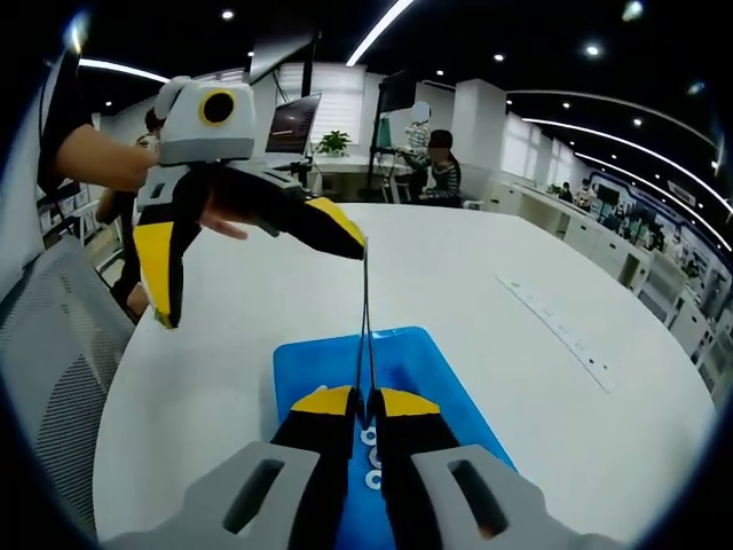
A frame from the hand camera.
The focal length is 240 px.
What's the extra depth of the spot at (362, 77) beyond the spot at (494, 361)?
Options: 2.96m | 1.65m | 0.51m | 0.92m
2.96m

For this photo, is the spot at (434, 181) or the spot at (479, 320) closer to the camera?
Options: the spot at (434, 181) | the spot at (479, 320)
the spot at (479, 320)

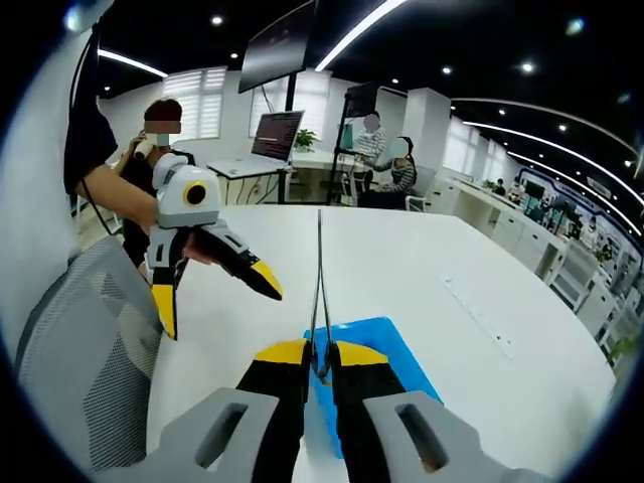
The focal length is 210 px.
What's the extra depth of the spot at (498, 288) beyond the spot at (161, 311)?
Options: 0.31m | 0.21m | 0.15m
0.31m

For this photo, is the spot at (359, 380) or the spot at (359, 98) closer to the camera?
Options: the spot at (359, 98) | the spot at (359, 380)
the spot at (359, 380)

